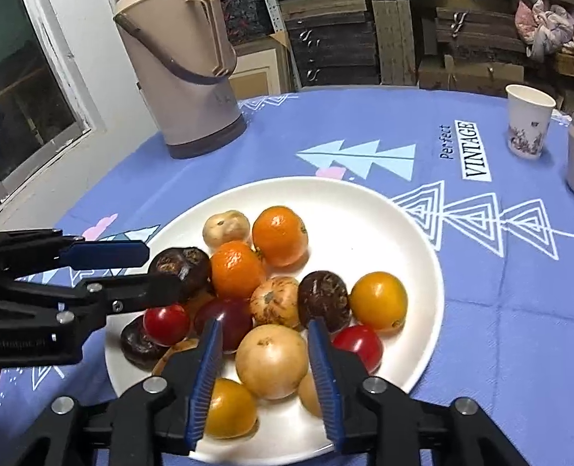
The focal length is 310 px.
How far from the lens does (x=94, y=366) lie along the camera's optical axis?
22.4 centimetres

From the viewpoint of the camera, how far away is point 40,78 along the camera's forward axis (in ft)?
3.22

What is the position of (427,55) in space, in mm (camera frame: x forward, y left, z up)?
(1325, -759, 943)

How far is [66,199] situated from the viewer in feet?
3.71

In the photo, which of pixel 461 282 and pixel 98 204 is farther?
pixel 98 204

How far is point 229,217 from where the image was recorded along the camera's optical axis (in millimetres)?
272

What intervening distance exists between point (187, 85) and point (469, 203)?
427 mm

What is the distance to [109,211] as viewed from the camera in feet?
1.46

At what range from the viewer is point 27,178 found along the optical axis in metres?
1.01

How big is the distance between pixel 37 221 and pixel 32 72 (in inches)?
28.94

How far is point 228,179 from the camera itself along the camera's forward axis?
41.4 cm

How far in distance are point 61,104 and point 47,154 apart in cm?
26.6

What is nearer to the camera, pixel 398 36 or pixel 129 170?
pixel 129 170

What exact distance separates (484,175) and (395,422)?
333mm

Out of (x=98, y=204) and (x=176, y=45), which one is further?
(x=98, y=204)

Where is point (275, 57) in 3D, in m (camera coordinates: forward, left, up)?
(1.225, 0.037, 0.786)

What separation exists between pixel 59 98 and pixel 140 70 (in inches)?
44.88

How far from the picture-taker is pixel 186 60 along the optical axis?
41.3 cm

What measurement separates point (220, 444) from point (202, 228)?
0.687 ft

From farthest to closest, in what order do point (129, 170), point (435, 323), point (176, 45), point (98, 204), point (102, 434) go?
point (129, 170), point (98, 204), point (176, 45), point (435, 323), point (102, 434)

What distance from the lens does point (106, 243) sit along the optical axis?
0.17m

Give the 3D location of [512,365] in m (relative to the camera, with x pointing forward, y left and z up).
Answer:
(0.151, -0.153, -0.084)

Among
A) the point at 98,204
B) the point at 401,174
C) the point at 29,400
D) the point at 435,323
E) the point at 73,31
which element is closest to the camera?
the point at 435,323
